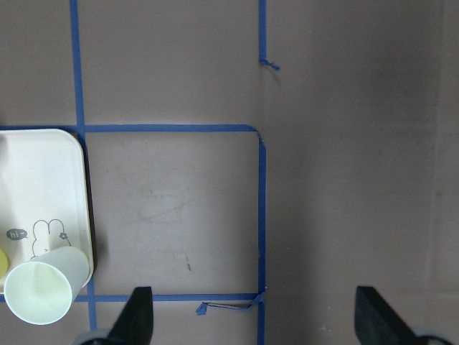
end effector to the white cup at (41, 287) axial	0.285 m
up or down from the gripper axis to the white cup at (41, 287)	down
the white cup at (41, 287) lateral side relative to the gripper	left
